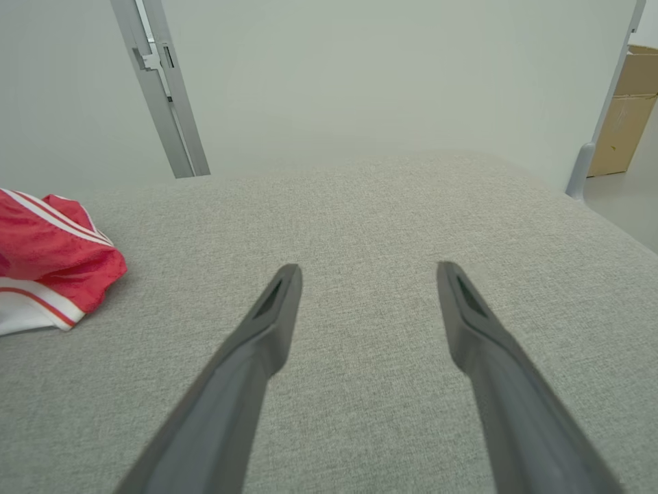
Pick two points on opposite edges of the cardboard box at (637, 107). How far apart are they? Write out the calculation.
Physical size ≈ 48.2 cm
Edges: (615, 172), (657, 49)
Apparent size = √((657 - 615)² + (172 - 49)²) = 130 px
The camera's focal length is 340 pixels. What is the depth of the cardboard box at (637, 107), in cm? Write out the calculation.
Distance from the camera = focal length × physical size / apparent size = 340 × 48.2 / 130 = 126.1 cm
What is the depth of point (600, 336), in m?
0.225
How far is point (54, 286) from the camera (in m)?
0.232
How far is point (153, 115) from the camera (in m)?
0.670
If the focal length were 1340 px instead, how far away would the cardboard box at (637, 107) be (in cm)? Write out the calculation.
Distance from the camera = focal length × physical size / apparent size = 1340 × 48.2 / 130 = 496.8 cm
